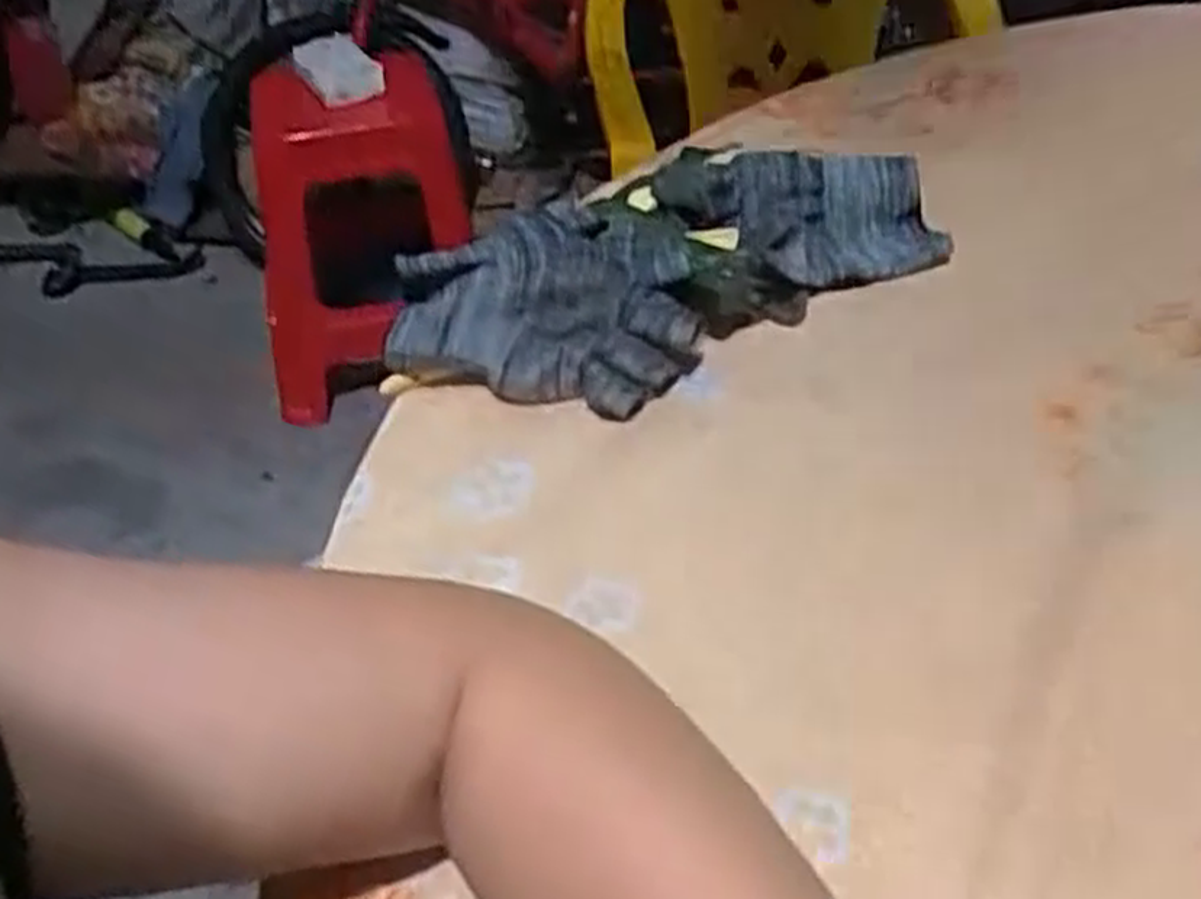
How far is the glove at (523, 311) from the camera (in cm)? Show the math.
Endpoints: (396, 271), (700, 324)
Real size ≈ 14.4 cm
Size in the image = √((700 - 396)² + (324 - 271)²) = 309 px
Focal length ≈ 1140 px
Distance = focal length · real size / size in the image = 1140 · 14.4 / 309 = 53.1 cm
